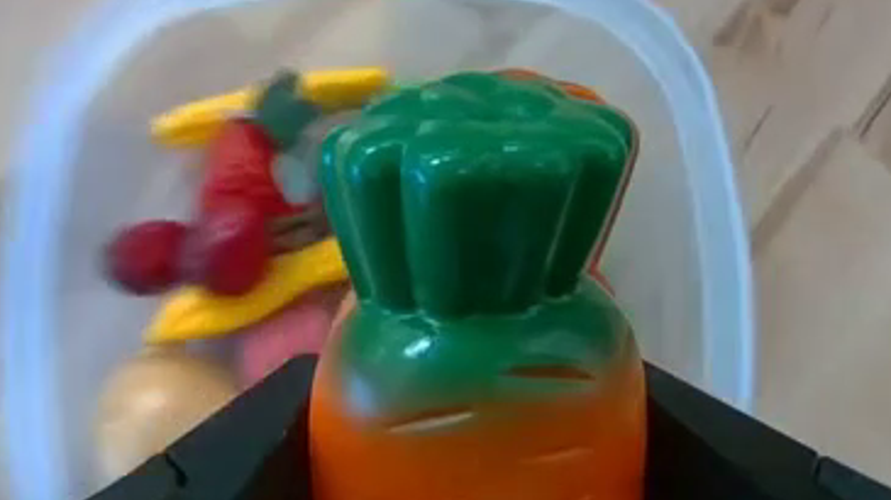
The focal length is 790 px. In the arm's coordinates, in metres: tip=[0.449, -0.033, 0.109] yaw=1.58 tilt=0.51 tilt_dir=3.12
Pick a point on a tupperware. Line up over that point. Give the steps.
Tupperware: at (692, 230)
Where the gripper would land: (479, 396)
Gap right in the image: about 0.072 m
Gap up in the image: about 0.044 m
Image right, in the arm's axes = (cos(yaw), sin(yaw)) = (cos(1.58), sin(1.58)) = (-0.009, 1.000)
Image up, in the arm's axes = (-sin(yaw), cos(yaw)) = (-1.000, -0.009)
Move = gap right * image right + gap up * image up = 0.072 * (-0.009, 1.000) + 0.044 * (-1.000, -0.009) = (-0.045, 0.072) m
New position = tip + move = (0.449, -0.033) + (-0.045, 0.072) = (0.404, 0.039) m
Length of the move = sqrt((-0.045)^2 + 0.072^2) = 0.085 m
Lined up already (within 0.02 m)? 0.085 >= 0.02, so no
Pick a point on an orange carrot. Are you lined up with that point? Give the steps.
Orange carrot: at (472, 432)
Where the gripper would land: (479, 396)
Gap right in the image: about -0.005 m
Gap up in the image: about -0.003 m
Image right, in the arm's axes = (cos(yaw), sin(yaw)) = (cos(1.58), sin(1.58)) = (-0.009, 1.000)
Image up, in the arm's axes = (-sin(yaw), cos(yaw)) = (-1.000, -0.009)
Move = gap right * image right + gap up * image up = -0.005 * (-0.009, 1.000) + (-0.003) * (-1.000, -0.009) = (0.003, -0.005) m
New position = tip + move = (0.449, -0.033) + (0.003, -0.005) = (0.452, -0.038) m
Length of the move = sqrt(0.003^2 + (-0.005)^2) = 0.006 m
Lined up (within 0.02 m)? 0.006 < 0.02, so yes
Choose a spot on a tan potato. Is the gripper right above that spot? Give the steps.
Tan potato: at (147, 406)
Where the gripper would land: (479, 396)
Gap right in the image: about -0.070 m
Gap up in the image: about -0.004 m
Image right, in the arm's axes = (cos(yaw), sin(yaw)) = (cos(1.58), sin(1.58)) = (-0.009, 1.000)
Image up, in the arm's axes = (-sin(yaw), cos(yaw)) = (-1.000, -0.009)
Move = gap right * image right + gap up * image up = -0.070 * (-0.009, 1.000) + (-0.004) * (-1.000, -0.009) = (0.005, -0.070) m
New position = tip + move = (0.449, -0.033) + (0.005, -0.070) = (0.454, -0.103) m
Length of the move = sqrt(0.005^2 + (-0.070)^2) = 0.070 m
Lined up (within 0.02 m)? 0.070 >= 0.02, so no
